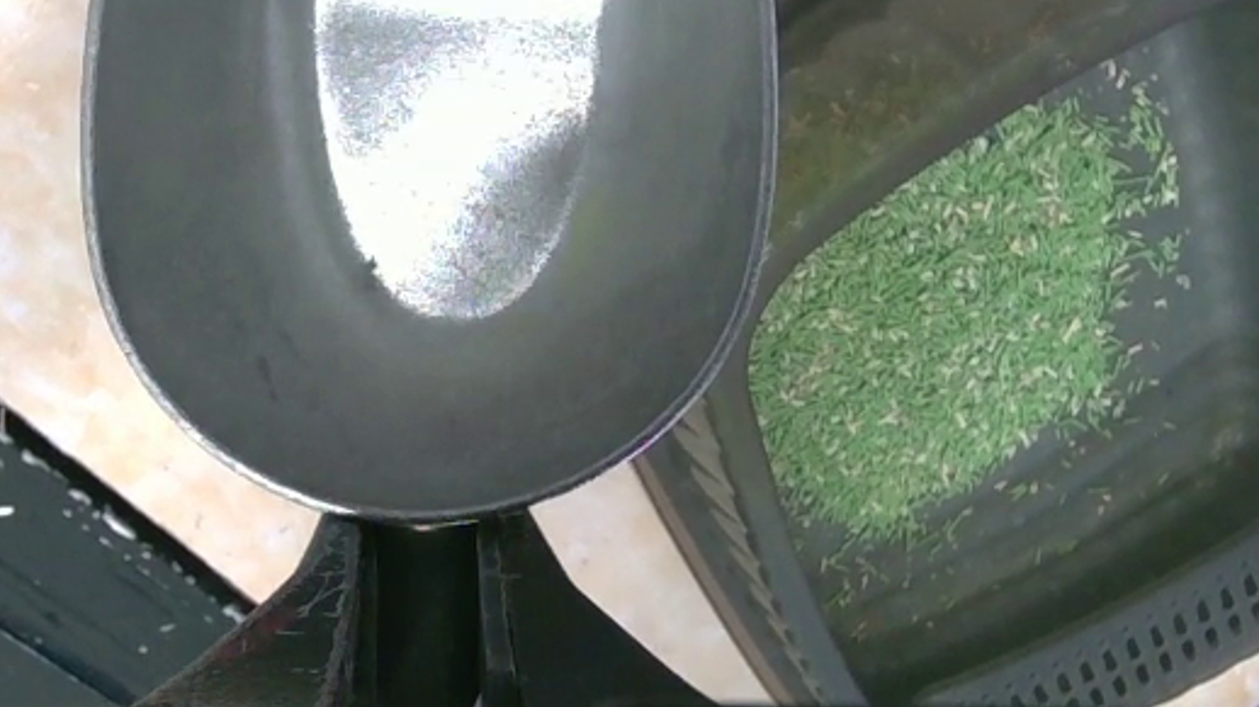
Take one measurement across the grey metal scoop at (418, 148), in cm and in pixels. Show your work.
Physical span ≈ 8.5 cm
Opposite edges: (86, 148), (771, 148)
Apparent span = 771 − 86 = 685 px
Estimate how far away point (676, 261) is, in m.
0.14
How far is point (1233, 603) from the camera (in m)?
0.41
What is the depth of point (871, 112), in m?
0.25
